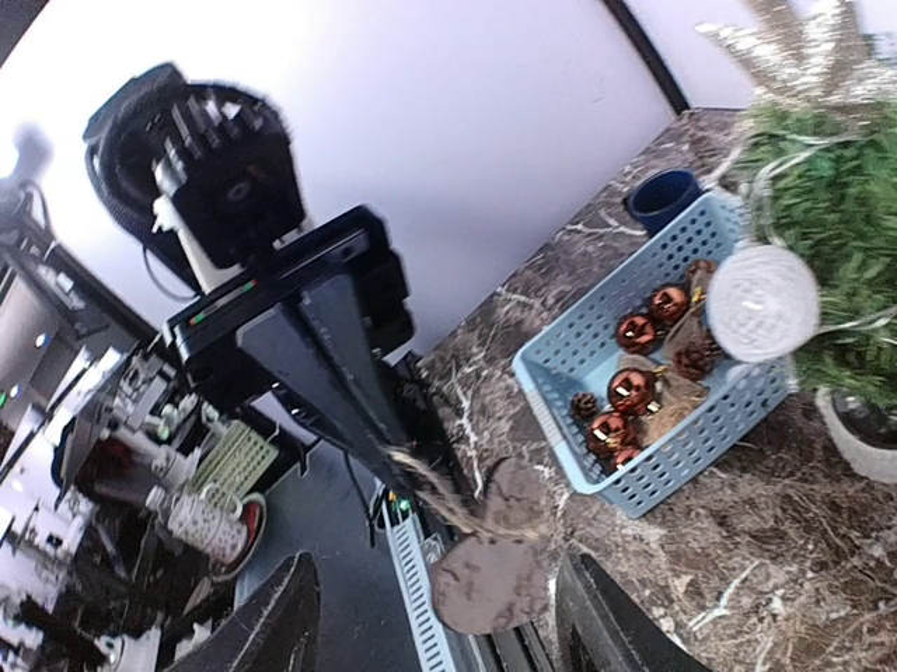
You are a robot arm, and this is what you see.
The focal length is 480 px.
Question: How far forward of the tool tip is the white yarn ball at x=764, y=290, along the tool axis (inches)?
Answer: That'd be 3.4 in.

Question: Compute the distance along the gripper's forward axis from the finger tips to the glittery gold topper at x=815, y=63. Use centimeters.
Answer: Something like 8.4 cm.

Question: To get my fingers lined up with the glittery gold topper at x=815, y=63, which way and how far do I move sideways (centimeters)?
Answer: 13.5 cm right, approximately.

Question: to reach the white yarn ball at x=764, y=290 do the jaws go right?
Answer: yes

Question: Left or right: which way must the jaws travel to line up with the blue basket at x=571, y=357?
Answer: Right.

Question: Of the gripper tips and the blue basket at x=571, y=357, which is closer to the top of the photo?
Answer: The blue basket at x=571, y=357 is closer to the top edge than the gripper tips.

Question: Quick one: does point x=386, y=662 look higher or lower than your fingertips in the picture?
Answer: In the picture, point x=386, y=662 appears lower than the fingertips.

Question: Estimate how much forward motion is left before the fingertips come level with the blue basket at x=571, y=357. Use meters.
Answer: That'd be 0.387 m.

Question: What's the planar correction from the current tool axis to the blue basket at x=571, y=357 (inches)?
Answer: The gripper should go 5.7 in right and 6.0 in down.

